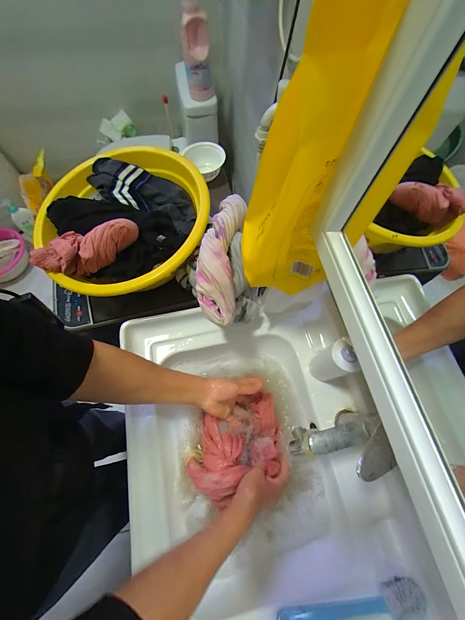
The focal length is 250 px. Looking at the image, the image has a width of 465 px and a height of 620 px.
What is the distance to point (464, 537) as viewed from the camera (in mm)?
296

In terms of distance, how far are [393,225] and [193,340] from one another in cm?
52.1

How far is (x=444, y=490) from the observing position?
0.319 metres

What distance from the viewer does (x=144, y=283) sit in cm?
45.7

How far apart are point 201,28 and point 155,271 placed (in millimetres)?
931

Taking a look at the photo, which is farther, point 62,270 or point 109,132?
point 109,132

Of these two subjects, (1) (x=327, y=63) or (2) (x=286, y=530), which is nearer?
(1) (x=327, y=63)

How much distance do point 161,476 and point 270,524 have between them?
22.6 centimetres

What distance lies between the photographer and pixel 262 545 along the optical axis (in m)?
0.458

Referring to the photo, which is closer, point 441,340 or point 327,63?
point 327,63

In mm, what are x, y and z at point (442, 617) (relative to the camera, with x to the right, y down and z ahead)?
(312, 456, 370)

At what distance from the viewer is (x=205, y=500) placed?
0.477m

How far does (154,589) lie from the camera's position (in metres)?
0.295

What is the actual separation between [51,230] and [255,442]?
24.35 inches

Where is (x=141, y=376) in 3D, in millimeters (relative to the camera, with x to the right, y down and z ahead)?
(-147, 108, 402)

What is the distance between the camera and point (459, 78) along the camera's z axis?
126.9cm

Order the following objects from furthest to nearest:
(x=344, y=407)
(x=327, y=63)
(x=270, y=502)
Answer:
(x=344, y=407)
(x=270, y=502)
(x=327, y=63)

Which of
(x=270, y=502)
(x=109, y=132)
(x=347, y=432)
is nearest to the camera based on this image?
(x=347, y=432)

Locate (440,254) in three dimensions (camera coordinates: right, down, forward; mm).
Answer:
(537, -143, 646)

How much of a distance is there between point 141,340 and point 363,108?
503 mm

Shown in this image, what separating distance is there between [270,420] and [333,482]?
0.158 m

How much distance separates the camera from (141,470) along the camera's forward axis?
1.510 feet

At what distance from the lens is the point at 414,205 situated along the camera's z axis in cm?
51.1
